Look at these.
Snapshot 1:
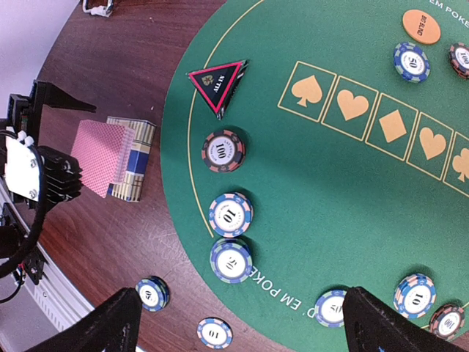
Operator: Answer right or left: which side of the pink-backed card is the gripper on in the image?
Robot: Right
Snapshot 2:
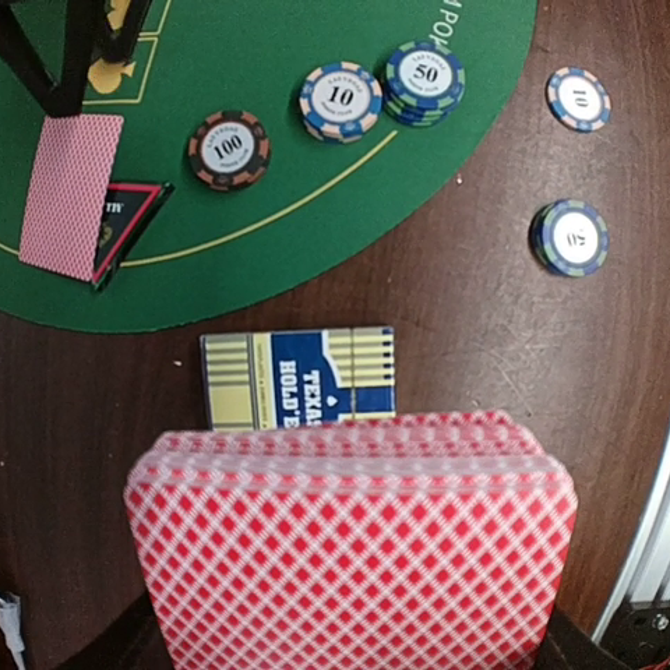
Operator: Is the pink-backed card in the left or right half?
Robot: Left
